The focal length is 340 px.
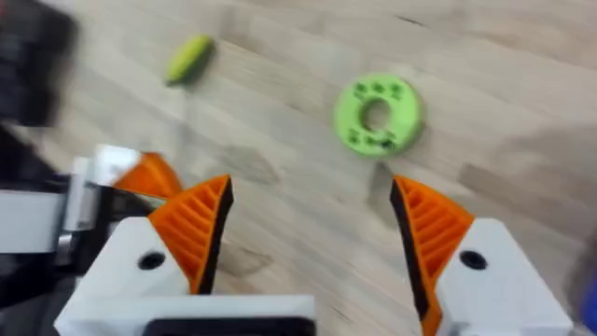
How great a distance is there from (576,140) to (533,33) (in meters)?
0.102

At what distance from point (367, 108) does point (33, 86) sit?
67.0cm

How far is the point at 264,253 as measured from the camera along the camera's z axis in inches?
18.16

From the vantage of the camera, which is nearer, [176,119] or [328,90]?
[328,90]

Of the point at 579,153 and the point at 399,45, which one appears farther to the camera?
the point at 399,45

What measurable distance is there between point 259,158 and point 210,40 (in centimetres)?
18.9

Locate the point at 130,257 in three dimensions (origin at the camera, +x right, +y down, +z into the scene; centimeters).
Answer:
(-6.1, 3.3, 12.0)

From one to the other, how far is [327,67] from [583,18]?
23.8cm

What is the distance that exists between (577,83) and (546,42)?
0.045 meters

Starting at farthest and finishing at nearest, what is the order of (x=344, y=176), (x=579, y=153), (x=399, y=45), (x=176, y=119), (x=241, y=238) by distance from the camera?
1. (x=176, y=119)
2. (x=241, y=238)
3. (x=344, y=176)
4. (x=399, y=45)
5. (x=579, y=153)

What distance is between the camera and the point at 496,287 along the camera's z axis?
10.7 cm

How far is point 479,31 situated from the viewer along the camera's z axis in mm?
325

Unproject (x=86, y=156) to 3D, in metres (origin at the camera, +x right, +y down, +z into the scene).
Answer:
(-0.417, -0.013, 0.657)

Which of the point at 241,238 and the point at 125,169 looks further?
the point at 241,238

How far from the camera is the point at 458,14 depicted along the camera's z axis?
1.095 ft

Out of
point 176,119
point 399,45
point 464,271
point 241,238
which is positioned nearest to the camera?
point 464,271

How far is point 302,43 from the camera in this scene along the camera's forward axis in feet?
1.376

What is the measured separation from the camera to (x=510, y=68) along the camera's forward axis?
0.314 metres

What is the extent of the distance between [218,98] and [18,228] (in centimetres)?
27.2

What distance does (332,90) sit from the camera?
40.3 centimetres

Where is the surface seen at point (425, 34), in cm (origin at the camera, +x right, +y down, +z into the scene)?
(12.6, -13.2, 34.9)

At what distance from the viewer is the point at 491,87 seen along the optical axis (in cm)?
32.3

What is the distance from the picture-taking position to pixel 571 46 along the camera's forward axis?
29.2 centimetres
